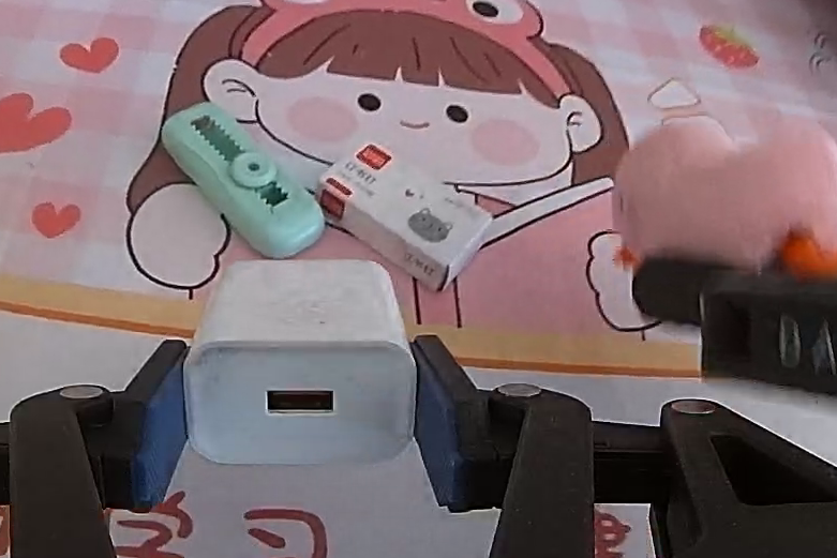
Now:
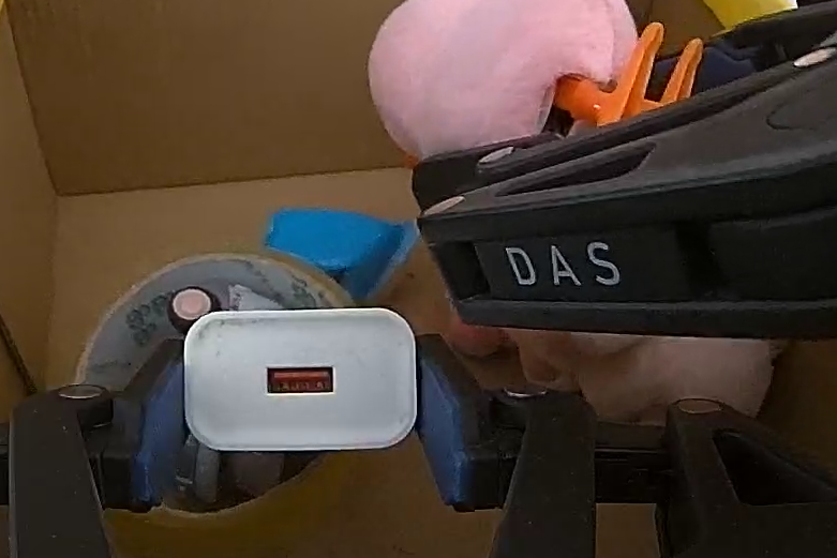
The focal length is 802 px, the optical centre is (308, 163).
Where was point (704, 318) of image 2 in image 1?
on the gripper
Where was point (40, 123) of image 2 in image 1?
out of view
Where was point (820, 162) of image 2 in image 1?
on the gripper
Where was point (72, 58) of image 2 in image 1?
out of view
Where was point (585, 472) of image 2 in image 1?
on the gripper
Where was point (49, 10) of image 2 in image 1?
out of view
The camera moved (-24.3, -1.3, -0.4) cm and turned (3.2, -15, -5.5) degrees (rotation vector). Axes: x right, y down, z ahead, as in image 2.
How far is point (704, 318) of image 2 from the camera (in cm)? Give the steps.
Match in image 1: it moves with the camera, so can't triangulate
Estimated depth ≈ 8.6 cm
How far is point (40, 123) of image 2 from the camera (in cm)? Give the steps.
Match in image 1: out of view, so can't triangulate
Estimated depth ≈ 28.2 cm
